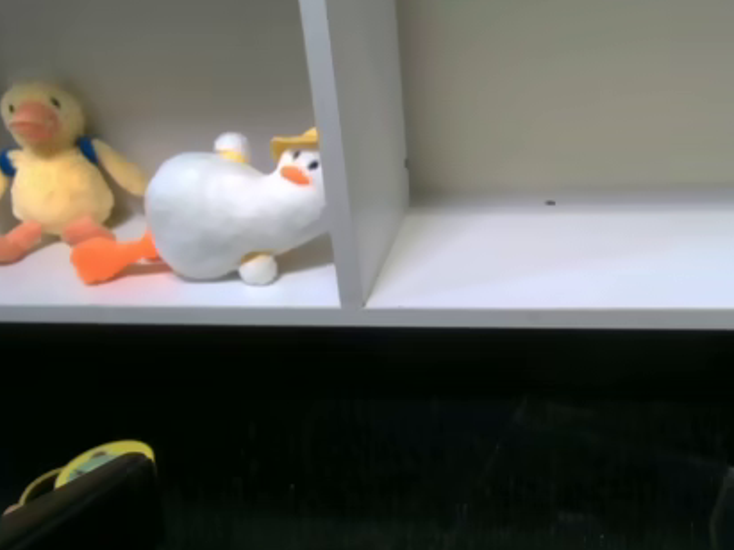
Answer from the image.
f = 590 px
Of the two, the spot at pixel (379, 529) and the spot at pixel (245, 147), the one nearest the camera is the spot at pixel (379, 529).
The distance between the lens and the spot at pixel (247, 102) is 447 mm.
Straight-line distance, the spot at pixel (247, 102) to the spot at pixel (425, 233): 167 mm.
